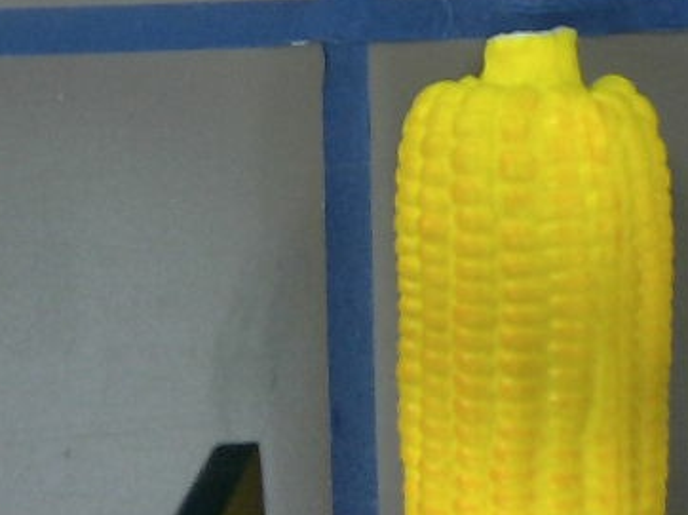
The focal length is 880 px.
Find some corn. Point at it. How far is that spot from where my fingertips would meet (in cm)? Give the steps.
Where the fingertips would meet: at (525, 459), depth ≈ 16.0 cm
Corn: at (535, 185), depth ≈ 14.8 cm
Ahead = object depth - fingertip depth = 14.8 - 16.0 = -1.2 cm
Right of the fingertips ≈ 0.1 cm
Down from the fingertips ≈ -5.1 cm
Straight-line distance = √(ahead² + right² + down²) = √((-1.2)² + 0.1² + (-5.1)²) = 5.2 cm
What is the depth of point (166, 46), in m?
0.19
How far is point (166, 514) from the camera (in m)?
0.19
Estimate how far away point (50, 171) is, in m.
0.19
